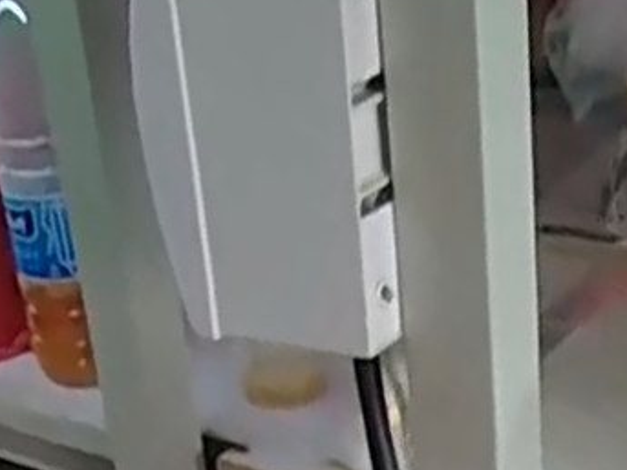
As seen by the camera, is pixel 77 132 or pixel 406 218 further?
pixel 77 132

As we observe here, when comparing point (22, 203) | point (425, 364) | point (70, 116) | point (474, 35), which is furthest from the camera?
point (22, 203)

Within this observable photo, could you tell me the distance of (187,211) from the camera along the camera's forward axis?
1.316 feet

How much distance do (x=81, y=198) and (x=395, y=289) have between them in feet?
0.707

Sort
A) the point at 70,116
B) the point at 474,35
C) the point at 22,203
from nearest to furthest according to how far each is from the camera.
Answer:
the point at 474,35, the point at 70,116, the point at 22,203

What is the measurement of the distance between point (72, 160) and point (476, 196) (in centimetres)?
24.1

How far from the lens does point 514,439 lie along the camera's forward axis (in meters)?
0.392

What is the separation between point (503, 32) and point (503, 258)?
65mm

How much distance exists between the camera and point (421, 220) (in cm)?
37.6

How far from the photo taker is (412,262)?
381 millimetres

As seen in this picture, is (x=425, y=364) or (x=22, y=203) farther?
(x=22, y=203)

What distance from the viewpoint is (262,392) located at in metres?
0.646

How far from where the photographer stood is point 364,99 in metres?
0.367

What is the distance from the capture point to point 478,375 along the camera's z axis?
0.377 meters

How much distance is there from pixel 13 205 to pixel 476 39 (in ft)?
1.178

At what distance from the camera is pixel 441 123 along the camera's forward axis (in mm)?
362

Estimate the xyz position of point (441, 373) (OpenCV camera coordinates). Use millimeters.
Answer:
(39, 42, 386)

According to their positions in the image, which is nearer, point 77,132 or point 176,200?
point 176,200

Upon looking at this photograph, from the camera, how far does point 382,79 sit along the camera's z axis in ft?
1.225

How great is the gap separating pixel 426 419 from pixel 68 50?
0.231 meters

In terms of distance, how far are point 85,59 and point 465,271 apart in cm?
22.7

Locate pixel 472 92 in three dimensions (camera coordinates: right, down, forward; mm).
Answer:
(44, -39, 355)

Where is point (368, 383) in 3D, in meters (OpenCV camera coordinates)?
(0.018, 0.048, 0.412)
